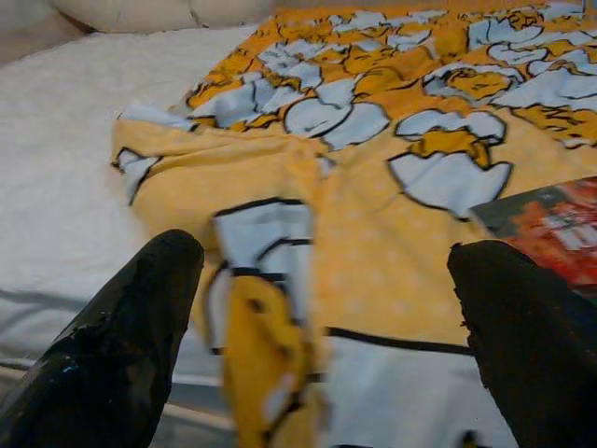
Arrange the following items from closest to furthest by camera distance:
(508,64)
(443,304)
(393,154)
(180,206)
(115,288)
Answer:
1. (115,288)
2. (443,304)
3. (180,206)
4. (393,154)
5. (508,64)

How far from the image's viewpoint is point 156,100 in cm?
73.1

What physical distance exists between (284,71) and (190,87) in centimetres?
19.2

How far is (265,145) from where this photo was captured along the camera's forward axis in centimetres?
42.8

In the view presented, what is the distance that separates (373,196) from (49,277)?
33.6 cm

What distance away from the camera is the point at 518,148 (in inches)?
16.98

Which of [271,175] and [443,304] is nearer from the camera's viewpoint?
[443,304]

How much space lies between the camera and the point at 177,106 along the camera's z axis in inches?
26.17

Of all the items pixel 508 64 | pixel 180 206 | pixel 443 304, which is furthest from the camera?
pixel 508 64

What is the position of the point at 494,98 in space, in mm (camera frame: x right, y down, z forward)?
(292, -184, 557)

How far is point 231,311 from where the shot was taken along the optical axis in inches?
11.19

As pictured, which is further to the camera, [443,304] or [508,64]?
[508,64]

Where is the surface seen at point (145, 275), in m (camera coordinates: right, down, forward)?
(-0.031, 0.011, 0.076)

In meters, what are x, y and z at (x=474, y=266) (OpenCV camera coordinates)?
(0.042, 0.011, 0.091)

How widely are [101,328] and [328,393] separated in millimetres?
209

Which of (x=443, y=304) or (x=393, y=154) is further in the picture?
(x=393, y=154)

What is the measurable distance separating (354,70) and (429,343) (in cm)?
61.6

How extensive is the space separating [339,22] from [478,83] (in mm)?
578

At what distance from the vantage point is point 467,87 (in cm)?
60.8

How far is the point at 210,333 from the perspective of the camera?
0.979 ft

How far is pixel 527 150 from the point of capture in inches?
16.79

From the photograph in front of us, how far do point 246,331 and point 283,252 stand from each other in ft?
0.213

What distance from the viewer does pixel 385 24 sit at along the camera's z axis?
0.992m
